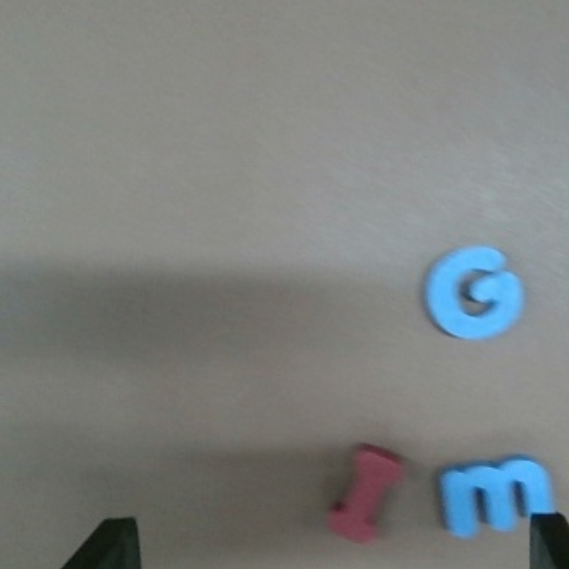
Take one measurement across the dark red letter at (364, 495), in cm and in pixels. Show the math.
True size: about 3.4 cm
Edges: (347, 539), (384, 448)
Apparent size = sqrt((384 - 347)^2 + (539 - 448)^2) = 98 px
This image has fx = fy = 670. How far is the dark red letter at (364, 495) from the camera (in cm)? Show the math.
Depth = focal length * true size / apparent size = 670 * 3.4 / 98 = 23.2 cm
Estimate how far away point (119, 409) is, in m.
0.234
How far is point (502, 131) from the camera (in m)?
0.237
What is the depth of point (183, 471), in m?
0.235
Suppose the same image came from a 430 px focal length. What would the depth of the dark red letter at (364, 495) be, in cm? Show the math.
Depth = focal length * true size / apparent size = 430 * 3.4 / 98 = 14.9 cm
